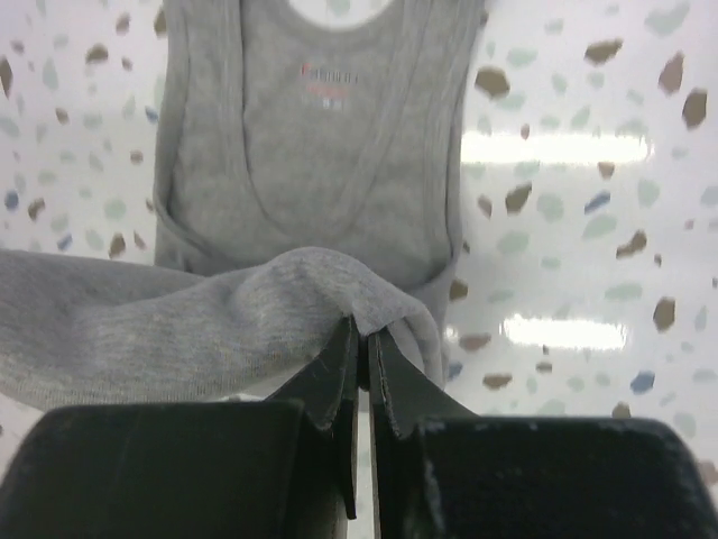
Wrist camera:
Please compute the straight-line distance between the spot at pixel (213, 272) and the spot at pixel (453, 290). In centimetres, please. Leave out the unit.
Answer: 16.7
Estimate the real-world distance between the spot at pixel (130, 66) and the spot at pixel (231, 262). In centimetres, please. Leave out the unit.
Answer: 15.1
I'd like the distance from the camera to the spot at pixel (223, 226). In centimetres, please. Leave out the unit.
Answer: 30.8
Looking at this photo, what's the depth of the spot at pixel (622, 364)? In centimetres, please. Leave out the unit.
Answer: 27.8
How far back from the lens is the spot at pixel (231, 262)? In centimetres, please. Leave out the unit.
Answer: 31.0
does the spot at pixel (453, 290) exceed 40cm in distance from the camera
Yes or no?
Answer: no
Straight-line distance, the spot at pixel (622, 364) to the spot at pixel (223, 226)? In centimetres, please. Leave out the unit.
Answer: 27.9
